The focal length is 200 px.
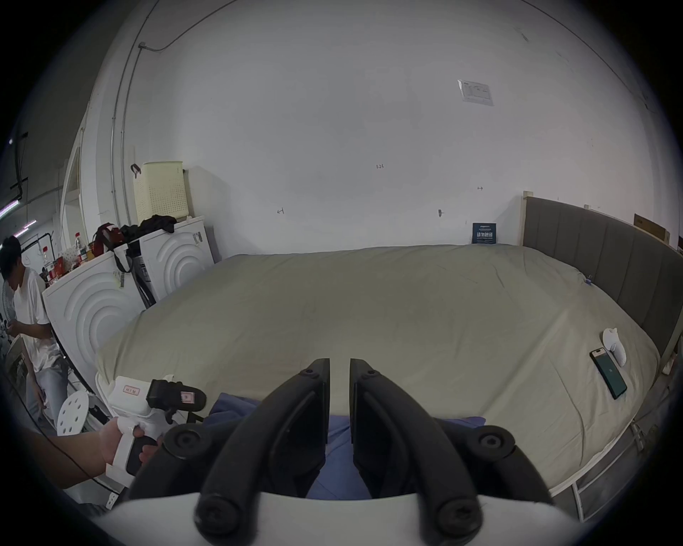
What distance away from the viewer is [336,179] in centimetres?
109.6

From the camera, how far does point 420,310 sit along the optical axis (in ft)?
1.715

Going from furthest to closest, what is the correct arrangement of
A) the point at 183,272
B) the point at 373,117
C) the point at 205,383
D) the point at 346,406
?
the point at 183,272 → the point at 373,117 → the point at 205,383 → the point at 346,406

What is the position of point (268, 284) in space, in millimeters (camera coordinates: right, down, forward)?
(-300, 47, 798)

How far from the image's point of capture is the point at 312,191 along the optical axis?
114.7 cm

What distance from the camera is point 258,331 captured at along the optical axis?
51.3 cm

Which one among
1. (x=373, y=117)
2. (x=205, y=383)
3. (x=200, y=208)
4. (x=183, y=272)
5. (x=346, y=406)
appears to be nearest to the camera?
(x=346, y=406)

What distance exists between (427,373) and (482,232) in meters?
1.117

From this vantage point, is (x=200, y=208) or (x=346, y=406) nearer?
(x=346, y=406)

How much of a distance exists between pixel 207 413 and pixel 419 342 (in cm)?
46.9

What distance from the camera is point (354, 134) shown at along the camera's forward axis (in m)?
0.974

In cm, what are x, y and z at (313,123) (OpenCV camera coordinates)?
(-16.6, -88.6, 97.5)

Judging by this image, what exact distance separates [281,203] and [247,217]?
0.289 meters

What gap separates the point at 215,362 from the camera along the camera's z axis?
403mm

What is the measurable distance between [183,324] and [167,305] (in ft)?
0.911

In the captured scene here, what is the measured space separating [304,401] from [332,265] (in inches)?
34.03

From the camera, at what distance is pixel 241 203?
49.01 inches

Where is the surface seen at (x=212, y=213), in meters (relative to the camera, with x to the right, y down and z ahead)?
(-0.994, -0.465, 1.310)

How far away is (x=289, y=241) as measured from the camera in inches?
51.00

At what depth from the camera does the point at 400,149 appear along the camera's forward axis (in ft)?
3.181

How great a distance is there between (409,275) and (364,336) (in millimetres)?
371

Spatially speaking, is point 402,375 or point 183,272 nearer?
point 402,375
